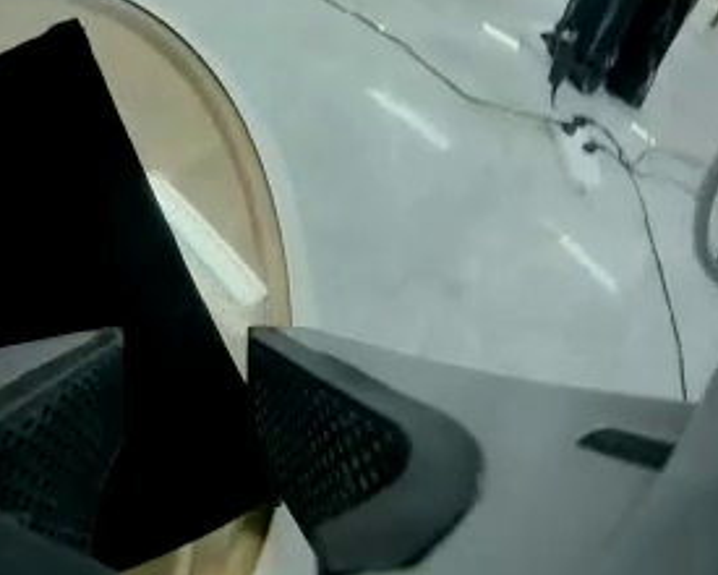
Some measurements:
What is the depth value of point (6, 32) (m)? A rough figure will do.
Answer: That's 0.20 metres.
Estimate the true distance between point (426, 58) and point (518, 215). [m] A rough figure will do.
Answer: roughly 0.48 metres
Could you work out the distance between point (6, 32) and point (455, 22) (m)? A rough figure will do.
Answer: It comes to 1.27 metres.
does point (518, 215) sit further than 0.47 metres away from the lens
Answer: Yes.
